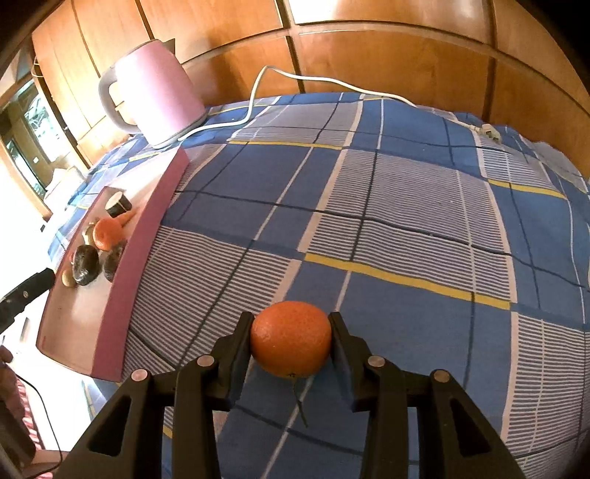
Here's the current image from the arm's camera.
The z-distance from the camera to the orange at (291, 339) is 0.093 m.
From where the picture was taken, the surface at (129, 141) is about 0.614 m away.
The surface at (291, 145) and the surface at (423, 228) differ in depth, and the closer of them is the surface at (423, 228).
